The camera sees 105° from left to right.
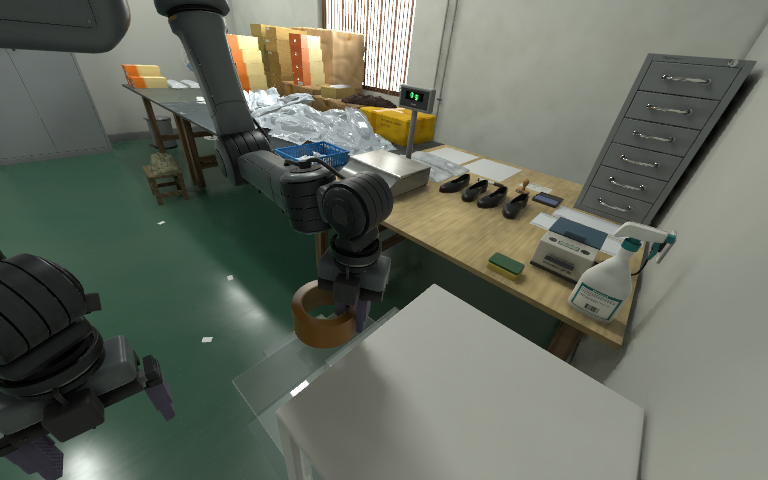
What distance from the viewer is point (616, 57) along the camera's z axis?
1.735 meters

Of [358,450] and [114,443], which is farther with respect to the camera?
[114,443]

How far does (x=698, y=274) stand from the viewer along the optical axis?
0.550 metres

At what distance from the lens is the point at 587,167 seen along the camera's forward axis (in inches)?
79.43

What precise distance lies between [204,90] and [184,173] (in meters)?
3.223

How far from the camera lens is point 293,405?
408mm

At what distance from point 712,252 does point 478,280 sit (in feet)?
5.135

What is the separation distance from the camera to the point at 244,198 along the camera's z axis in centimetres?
280.3

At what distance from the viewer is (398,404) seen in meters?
0.422

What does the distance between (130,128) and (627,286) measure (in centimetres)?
523.7

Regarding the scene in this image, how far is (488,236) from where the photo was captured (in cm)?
109.2

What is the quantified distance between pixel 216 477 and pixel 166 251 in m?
1.555

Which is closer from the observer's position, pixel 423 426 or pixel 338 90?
pixel 423 426

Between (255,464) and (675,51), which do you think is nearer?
(255,464)

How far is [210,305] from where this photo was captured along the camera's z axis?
1673mm

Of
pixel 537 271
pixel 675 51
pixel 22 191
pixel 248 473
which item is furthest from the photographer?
pixel 22 191

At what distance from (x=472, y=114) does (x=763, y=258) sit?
2300 millimetres

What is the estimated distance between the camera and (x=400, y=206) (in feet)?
4.055

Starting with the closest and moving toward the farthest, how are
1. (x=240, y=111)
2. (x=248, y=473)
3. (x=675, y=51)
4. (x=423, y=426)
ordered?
1. (x=423, y=426)
2. (x=240, y=111)
3. (x=248, y=473)
4. (x=675, y=51)

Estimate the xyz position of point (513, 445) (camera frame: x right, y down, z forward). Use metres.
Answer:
(0.171, 0.272, 0.391)

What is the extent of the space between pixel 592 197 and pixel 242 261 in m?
2.058

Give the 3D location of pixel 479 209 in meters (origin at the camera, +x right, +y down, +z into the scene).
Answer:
(0.415, -0.132, 1.282)

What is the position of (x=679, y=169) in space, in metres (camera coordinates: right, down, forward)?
(1.113, -0.266, 1.112)
